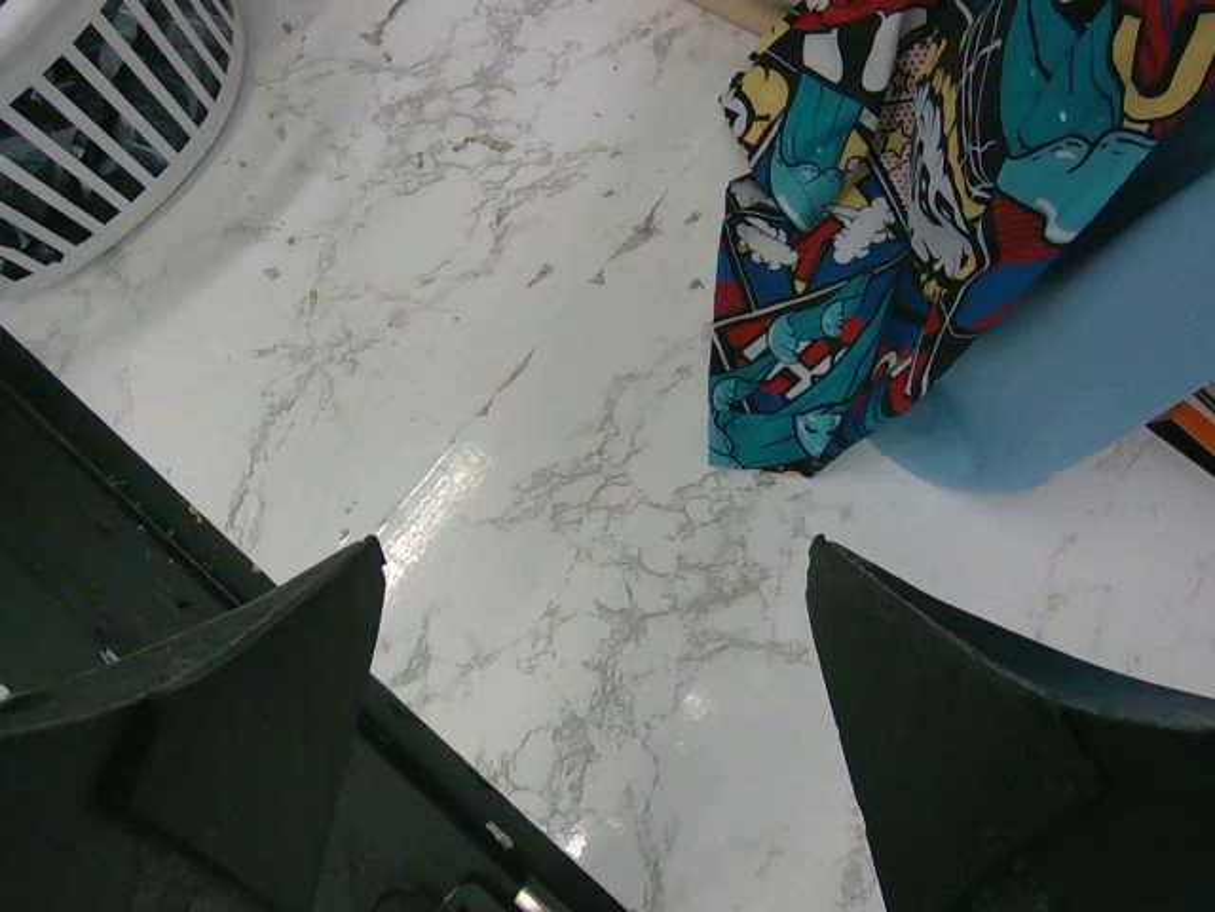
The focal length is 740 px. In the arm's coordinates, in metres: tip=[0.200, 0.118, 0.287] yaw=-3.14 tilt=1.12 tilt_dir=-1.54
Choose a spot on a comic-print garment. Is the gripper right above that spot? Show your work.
Comic-print garment: pixel (934, 143)
Where the gripper would land: (631, 617)
Gap right in the image ≈ 0.128 m
Gap up in the image ≈ 0.177 m
Image right, in the arm's axes = (cos(yaw), sin(yaw)) = (cos(-3.14), sin(-3.14)) = (-1.000, -0.002)
Image up, in the arm's axes = (-sin(yaw), cos(yaw)) = (0.002, -1.000)
Move = gap right × image right + gap up × image up = 0.128 × (-1.000, -0.002) + 0.177 × (0.002, -1.000) = (-0.128, -0.177) m
New position = tip + move = (0.200, 0.118) + (-0.128, -0.177) = (0.072, -0.059) m
Distance to move = √((-0.128)² + (-0.177)²) = 0.218 m
Lined up (within 0.02 m)? 0.218 ≥ 0.02, so no
